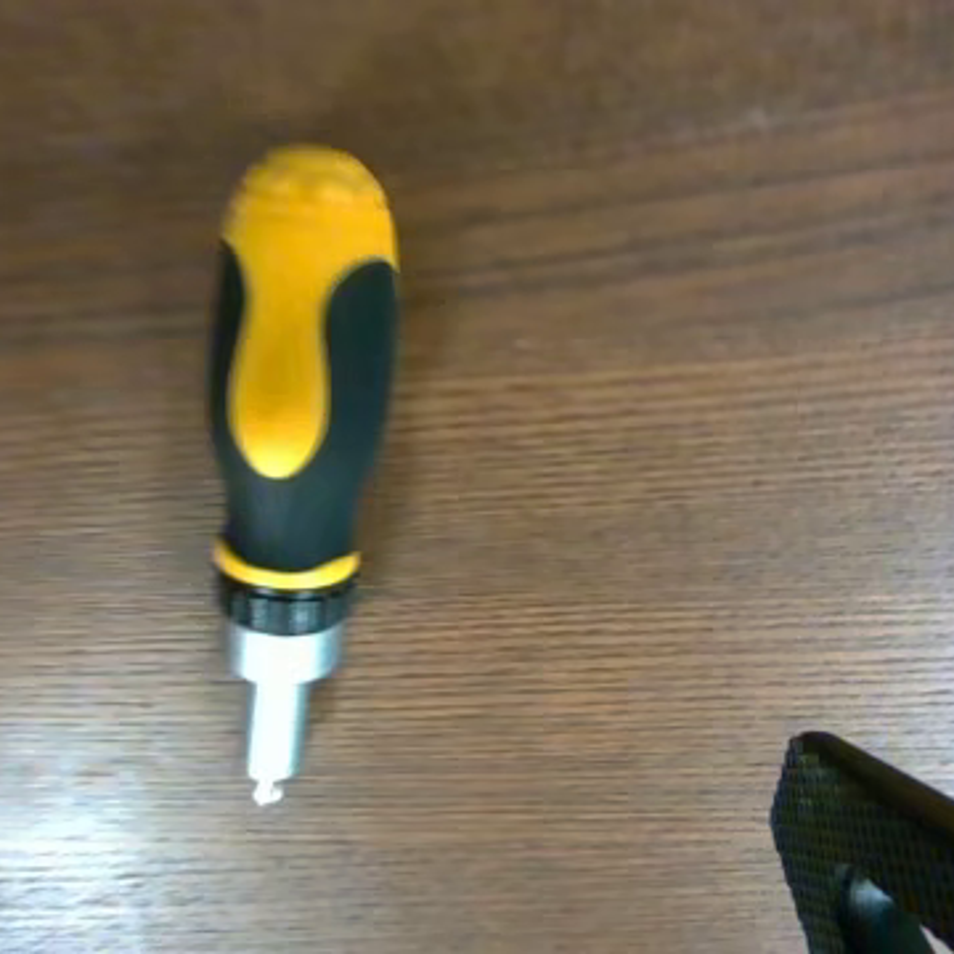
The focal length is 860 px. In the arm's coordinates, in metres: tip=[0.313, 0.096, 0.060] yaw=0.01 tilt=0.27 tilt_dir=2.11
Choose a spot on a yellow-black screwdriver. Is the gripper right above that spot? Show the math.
Yellow-black screwdriver: at (306, 308)
Going straight down, the gripper lands at: (425, 578)
Gap right in the image ≈ -0.015 m
Gap up in the image ≈ 0.050 m
Image right, in the arm's axes = (cos(yaw), sin(yaw)) = (cos(0.01), sin(0.01)) = (1.000, 0.010)
Image up, in the arm's axes = (-sin(yaw), cos(yaw)) = (-0.010, 1.000)
Move = gap right · image right + gap up · image up = -0.015 · (1.000, 0.010) + 0.050 · (-0.010, 1.000) = (-0.015, 0.050) m
Goal = tip + move = (0.313, 0.096) + (-0.015, 0.050) = (0.298, 0.146) m
Length of the move = √((-0.015)² + 0.050²) = 0.052 m
Lined up (within 0.02 m)? 0.052 ≥ 0.02, so no
